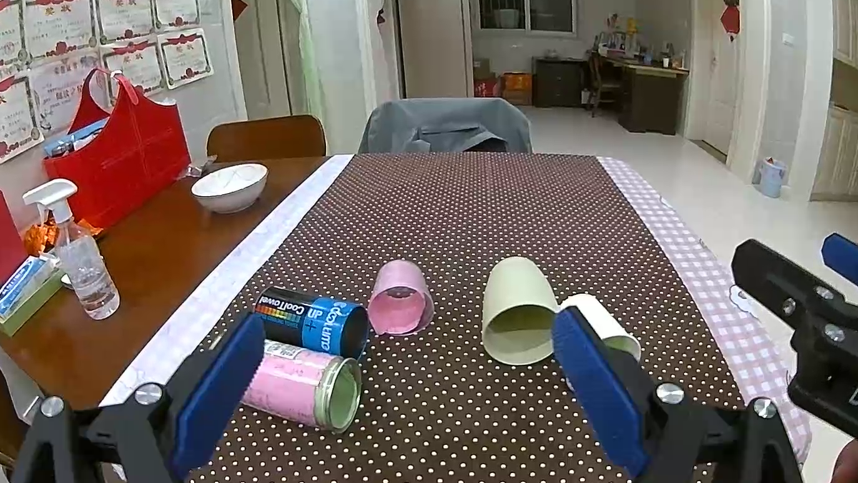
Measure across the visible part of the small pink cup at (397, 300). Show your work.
Physical size: about 8.4 cm
Edges: (385, 263), (409, 334)
Size in the image = sqrt((409 - 385)^2 + (334 - 263)^2) = 75 px
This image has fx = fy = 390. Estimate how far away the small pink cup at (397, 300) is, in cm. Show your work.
Distance from the camera = focal length * physical size / size in the image = 390 * 8.4 / 75 = 43.7 cm
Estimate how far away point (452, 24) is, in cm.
357.7
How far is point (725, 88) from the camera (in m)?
2.63
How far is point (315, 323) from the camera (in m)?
0.35
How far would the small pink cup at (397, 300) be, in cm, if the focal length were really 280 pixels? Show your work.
Distance from the camera = focal length * physical size / size in the image = 280 * 8.4 / 75 = 31.4 cm
